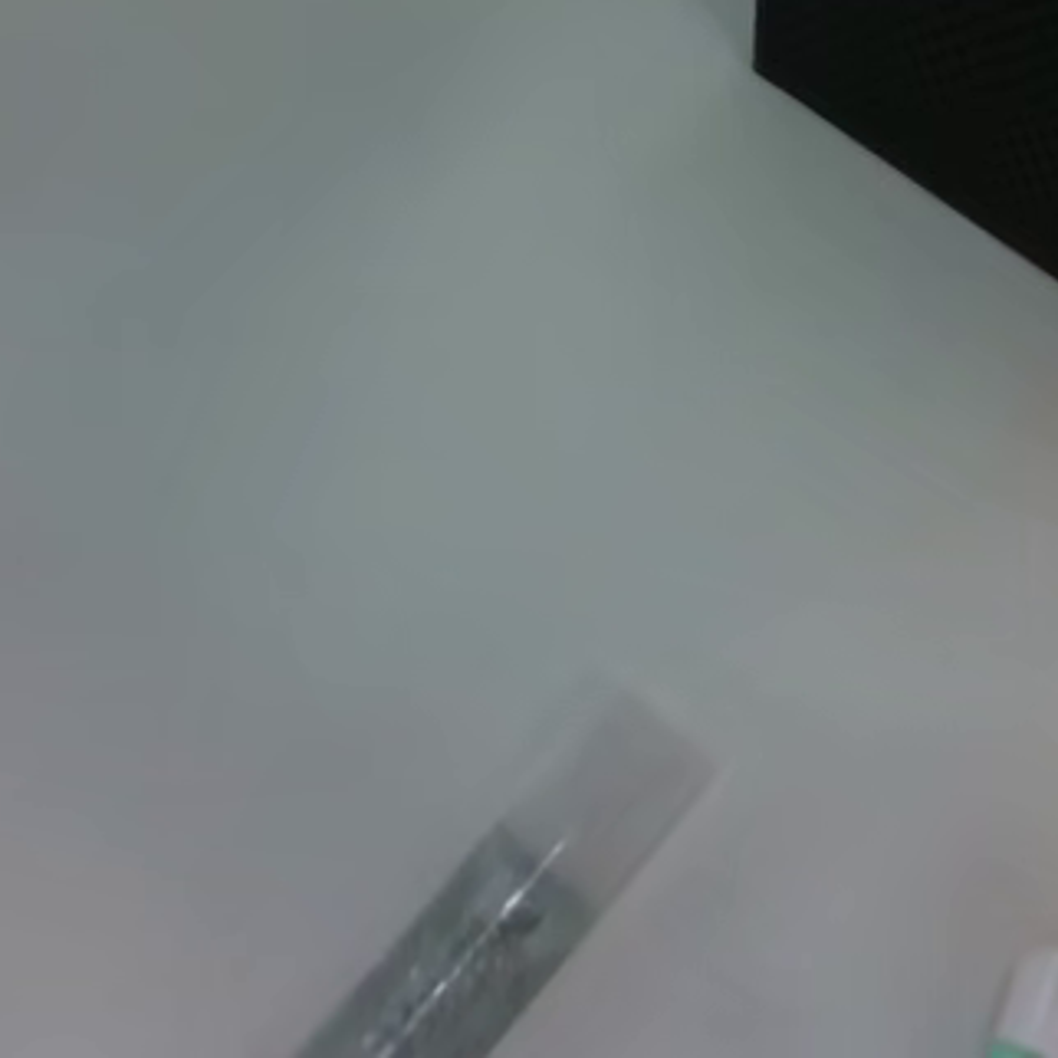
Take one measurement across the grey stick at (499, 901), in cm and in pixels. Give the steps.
Real size ~ 1.6 cm
Endpoints: (457, 866), (567, 959)
Size in pixels = sqrt((567 - 457)**2 + (959 - 866)**2) = 144 px
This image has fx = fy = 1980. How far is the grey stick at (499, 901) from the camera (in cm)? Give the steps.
Depth = focal length * real size / size in pixels = 1980 * 1.6 / 144 = 22.0 cm
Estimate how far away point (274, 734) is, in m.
0.240
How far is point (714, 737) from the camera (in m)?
0.237
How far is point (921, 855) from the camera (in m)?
0.231
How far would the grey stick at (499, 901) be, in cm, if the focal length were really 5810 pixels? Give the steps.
Depth = focal length * real size / size in pixels = 5810 * 1.6 / 144 = 64.6 cm
